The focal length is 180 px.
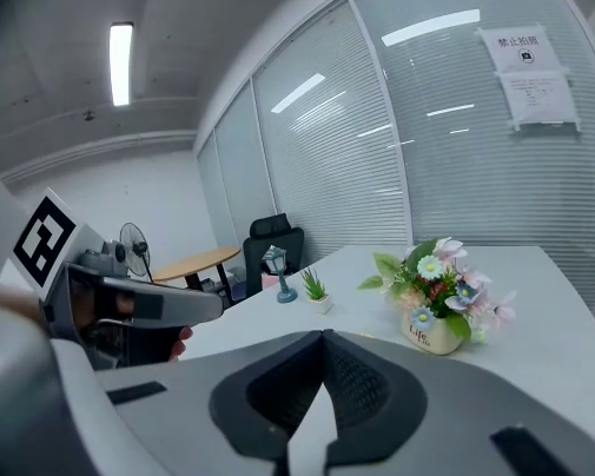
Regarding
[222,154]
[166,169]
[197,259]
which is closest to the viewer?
[197,259]

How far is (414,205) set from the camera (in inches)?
30.06

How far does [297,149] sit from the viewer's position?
1230 millimetres

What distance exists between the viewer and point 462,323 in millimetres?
172

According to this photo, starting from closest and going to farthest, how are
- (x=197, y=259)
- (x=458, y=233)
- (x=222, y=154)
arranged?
(x=458, y=233)
(x=197, y=259)
(x=222, y=154)

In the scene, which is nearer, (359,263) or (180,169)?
(359,263)

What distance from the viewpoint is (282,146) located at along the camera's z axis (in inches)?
52.76

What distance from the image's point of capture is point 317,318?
0.449 meters

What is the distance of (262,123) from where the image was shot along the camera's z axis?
1442mm

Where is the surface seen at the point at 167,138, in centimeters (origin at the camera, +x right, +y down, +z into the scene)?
(-226.6, -170.0, 256.0)

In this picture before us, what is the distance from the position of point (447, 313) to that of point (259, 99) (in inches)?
74.72

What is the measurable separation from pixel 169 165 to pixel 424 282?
379.3cm

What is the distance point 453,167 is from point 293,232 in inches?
42.22

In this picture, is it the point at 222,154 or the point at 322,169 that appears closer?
the point at 322,169

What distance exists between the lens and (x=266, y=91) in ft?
4.251

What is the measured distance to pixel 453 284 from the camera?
0.192 m

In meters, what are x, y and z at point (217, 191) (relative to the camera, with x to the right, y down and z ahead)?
(-1.201, -0.691, 2.556)

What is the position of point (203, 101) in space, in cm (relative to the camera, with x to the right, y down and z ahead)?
(-150.6, -208.4, 226.2)

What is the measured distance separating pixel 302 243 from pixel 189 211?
103.95 inches

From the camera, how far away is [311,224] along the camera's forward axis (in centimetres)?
132.7

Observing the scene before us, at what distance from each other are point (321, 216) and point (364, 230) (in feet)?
1.132

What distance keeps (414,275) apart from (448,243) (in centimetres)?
8.0
